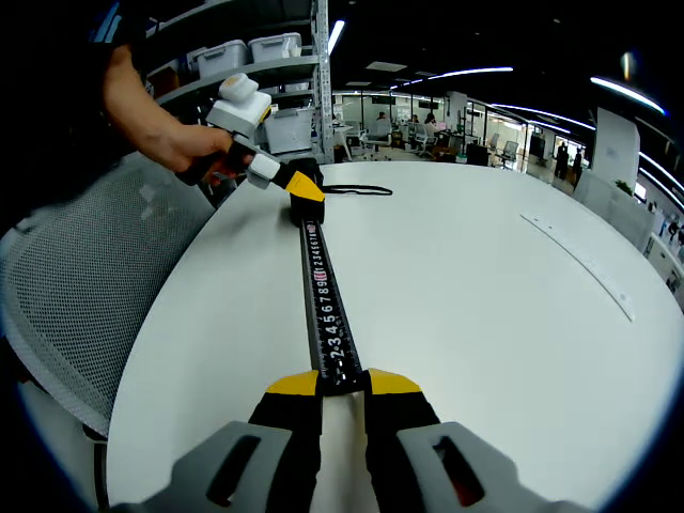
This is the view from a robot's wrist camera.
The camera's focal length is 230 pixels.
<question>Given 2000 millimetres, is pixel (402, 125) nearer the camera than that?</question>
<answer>nope</answer>
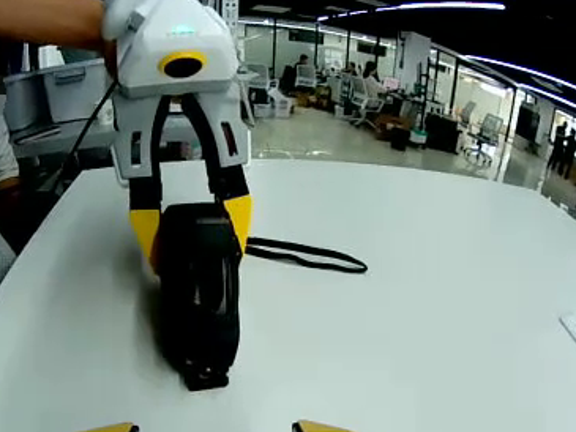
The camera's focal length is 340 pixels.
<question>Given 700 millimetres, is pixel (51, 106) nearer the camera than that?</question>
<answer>nope</answer>
